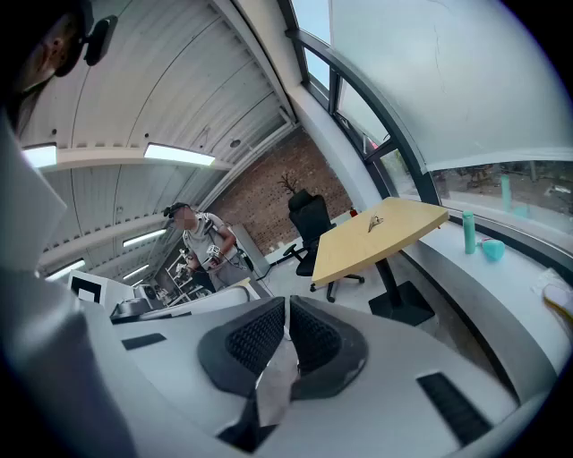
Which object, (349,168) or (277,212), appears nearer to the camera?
(349,168)

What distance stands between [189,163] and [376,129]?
112.00 inches

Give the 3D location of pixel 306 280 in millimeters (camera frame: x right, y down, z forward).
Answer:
(304, 761, 2025)

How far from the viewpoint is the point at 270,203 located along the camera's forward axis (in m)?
3.33

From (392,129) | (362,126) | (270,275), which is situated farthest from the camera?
(270,275)

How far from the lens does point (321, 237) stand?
1050mm

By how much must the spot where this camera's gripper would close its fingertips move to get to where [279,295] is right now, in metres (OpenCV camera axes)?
(-0.111, 0.991, 1.977)

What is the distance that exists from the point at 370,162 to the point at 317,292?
185.8 cm

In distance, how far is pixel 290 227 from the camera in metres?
3.38

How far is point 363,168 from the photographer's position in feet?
5.41

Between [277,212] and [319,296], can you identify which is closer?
[319,296]

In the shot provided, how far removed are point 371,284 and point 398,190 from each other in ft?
4.52

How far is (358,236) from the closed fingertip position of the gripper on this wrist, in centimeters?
66.8

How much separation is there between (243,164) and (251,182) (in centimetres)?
51.0

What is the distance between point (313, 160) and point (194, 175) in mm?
2740

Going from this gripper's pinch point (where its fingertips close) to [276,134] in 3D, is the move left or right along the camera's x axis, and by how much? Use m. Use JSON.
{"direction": "left", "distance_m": 0.215}

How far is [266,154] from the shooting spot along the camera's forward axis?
9.898 ft

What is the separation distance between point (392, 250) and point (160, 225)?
4978 millimetres

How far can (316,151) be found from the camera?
2.75 metres

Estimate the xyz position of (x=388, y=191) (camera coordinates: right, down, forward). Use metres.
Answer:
(1.424, -0.560, 1.617)

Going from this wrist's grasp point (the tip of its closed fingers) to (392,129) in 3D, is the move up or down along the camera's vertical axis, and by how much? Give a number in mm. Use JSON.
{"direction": "up", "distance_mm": 812}

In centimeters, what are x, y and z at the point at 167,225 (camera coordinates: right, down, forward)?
(-353.9, -16.9, 327.2)

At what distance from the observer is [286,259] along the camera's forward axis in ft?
11.71

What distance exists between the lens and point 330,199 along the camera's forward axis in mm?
2958

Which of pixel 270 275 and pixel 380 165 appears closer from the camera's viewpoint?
pixel 380 165

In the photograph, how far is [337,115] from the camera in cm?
146.5

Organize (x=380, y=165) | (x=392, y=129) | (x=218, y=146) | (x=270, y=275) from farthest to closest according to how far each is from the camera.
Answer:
(x=270, y=275) > (x=218, y=146) > (x=380, y=165) > (x=392, y=129)
